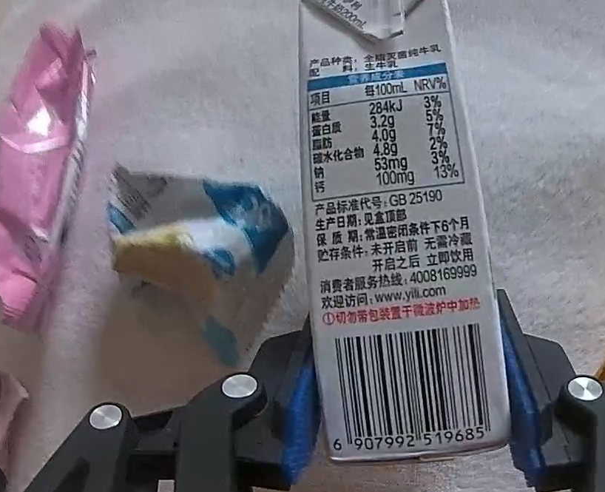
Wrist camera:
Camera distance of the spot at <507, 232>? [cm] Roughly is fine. 15 centimetres
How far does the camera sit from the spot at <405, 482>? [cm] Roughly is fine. 14 centimetres
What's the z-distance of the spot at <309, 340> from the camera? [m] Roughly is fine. 0.10 metres
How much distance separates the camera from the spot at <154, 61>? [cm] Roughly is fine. 23 centimetres
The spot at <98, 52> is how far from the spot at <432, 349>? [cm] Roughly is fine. 27 centimetres
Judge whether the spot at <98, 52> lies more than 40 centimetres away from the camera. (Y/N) N
